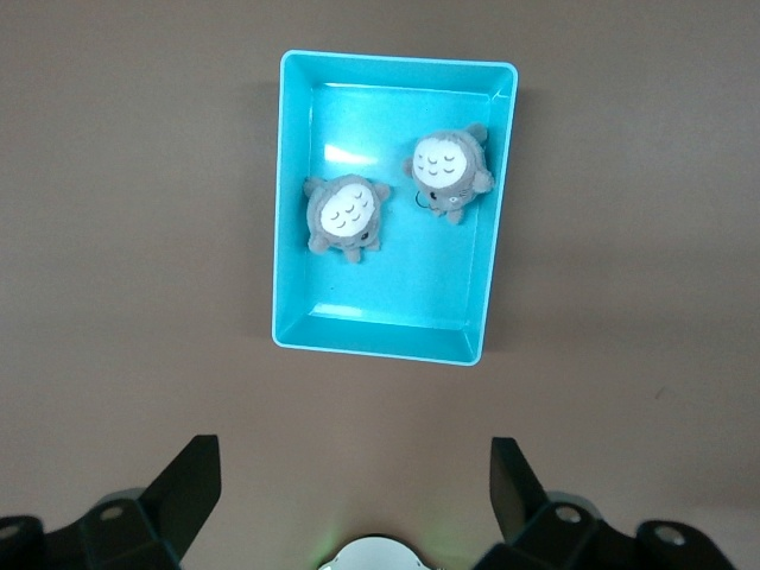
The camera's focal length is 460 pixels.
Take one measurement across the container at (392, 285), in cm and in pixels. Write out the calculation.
Real span ≈ 32.5 cm
Opposite edges: (382, 357), (400, 58)
Span in the image = √((400 - 382)² + (357 - 58)²) = 300 px
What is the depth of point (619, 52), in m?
0.532
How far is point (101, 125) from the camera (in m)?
0.595
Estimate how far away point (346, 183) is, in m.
0.539
